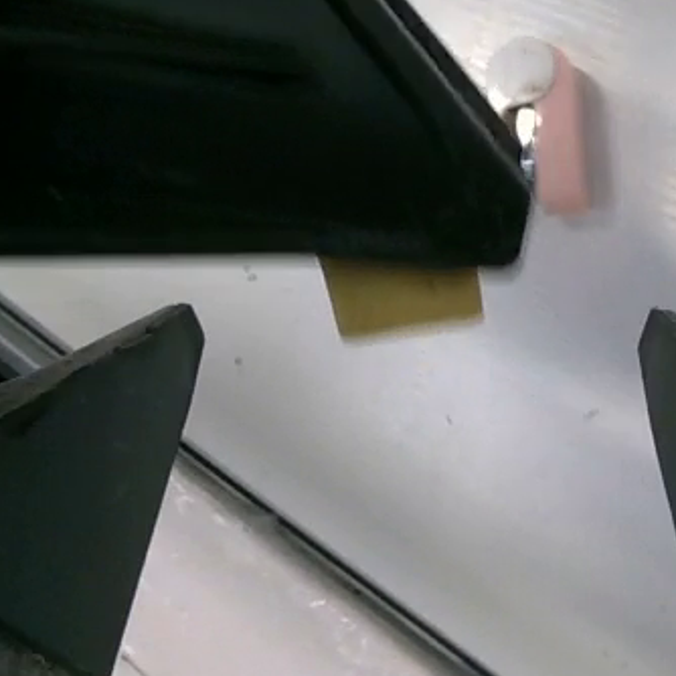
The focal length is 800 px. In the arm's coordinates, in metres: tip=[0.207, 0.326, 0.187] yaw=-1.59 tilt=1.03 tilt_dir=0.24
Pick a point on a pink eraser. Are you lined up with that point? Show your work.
Pink eraser: at (561, 130)
Where the gripper would land if it went straight down: (610, 322)
Offset right in the image ≈ -0.011 m
Offset up in the image ≈ 0.070 m
Image right, in the arm's axes = (cos(yaw), sin(yaw)) = (cos(-1.59), sin(-1.59)) = (-0.019, -1.000)
Image up, in the arm's axes = (-sin(yaw), cos(yaw)) = (1.000, -0.019)
Move = offset right × image right + offset up × image up = -0.011 × (-0.019, -1.000) + 0.070 × (1.000, -0.019) = (0.070, 0.010) m
Target = tip + move = (0.207, 0.326) + (0.070, 0.010) = (0.277, 0.336) m
Length of the move = √(0.070² + 0.010²) = 0.071 m
Lined up (within 0.02 m)? 0.071 ≥ 0.02, so no
